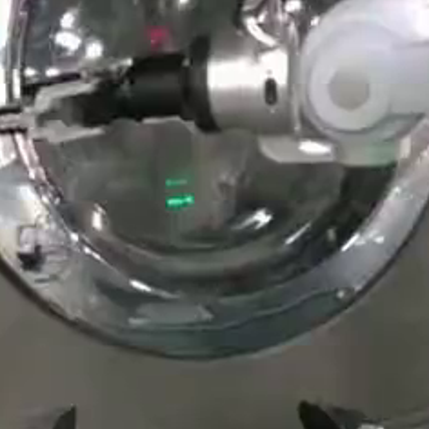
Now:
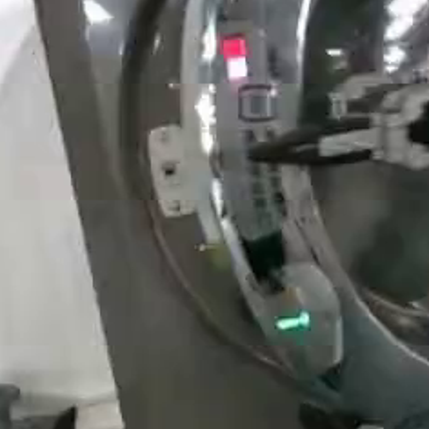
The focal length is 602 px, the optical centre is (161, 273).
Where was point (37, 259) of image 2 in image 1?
out of view
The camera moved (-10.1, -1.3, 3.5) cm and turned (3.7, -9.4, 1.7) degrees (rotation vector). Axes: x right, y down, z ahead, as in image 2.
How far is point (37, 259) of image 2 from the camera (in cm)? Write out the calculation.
Match in image 1: out of view, so can't triangulate
Depth by eye ≈ 137.1 cm
